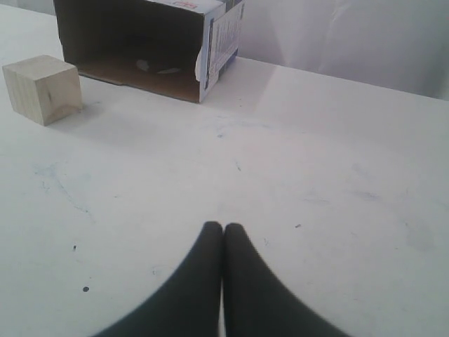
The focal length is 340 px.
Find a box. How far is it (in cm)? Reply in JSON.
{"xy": [222, 34], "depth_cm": 56.4}
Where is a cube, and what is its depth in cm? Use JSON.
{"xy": [43, 88], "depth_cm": 42.2}
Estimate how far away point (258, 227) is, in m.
0.34
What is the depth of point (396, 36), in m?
0.68
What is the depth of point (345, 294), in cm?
28.9
